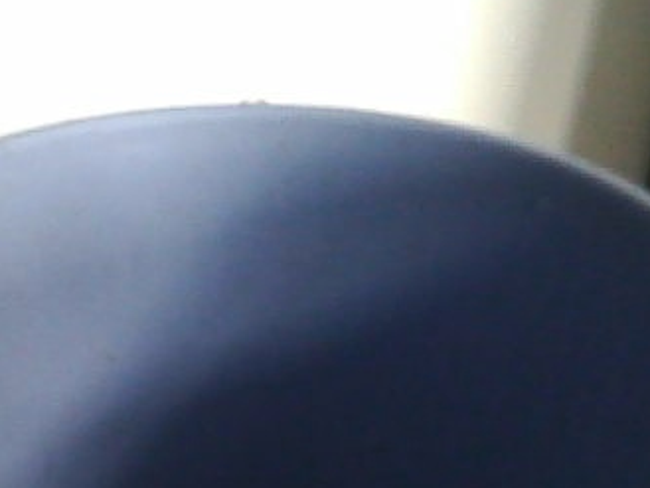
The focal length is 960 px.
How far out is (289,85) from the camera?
1.202 ft

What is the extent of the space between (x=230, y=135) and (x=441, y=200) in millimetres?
28

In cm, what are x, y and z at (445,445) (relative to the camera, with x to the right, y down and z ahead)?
(1.6, 2.6, 12.7)

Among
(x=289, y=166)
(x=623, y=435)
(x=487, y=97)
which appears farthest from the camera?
(x=487, y=97)

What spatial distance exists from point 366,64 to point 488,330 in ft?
0.86

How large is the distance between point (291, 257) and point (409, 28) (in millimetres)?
263

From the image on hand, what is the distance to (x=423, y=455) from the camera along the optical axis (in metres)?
0.13

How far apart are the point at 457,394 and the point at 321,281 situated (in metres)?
0.02

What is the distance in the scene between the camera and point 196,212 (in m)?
0.13

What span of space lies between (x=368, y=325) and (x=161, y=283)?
28mm

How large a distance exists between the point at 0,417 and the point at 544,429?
0.215 ft

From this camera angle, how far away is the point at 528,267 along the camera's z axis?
0.388 ft

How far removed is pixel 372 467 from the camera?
13.3 centimetres

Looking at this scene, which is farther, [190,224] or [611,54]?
[611,54]

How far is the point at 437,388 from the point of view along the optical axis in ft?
0.42

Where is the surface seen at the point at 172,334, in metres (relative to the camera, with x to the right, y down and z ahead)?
(-0.021, 0.012, 0.130)

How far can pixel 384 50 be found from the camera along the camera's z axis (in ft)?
1.23

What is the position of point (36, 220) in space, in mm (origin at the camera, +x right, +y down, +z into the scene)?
(-35, -3, 116)

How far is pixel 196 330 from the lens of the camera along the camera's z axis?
0.13 m

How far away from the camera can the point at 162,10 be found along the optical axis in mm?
370

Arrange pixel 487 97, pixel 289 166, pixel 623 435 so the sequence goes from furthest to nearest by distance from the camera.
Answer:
pixel 487 97, pixel 289 166, pixel 623 435

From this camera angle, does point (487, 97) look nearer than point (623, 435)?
No

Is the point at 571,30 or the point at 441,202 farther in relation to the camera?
the point at 571,30
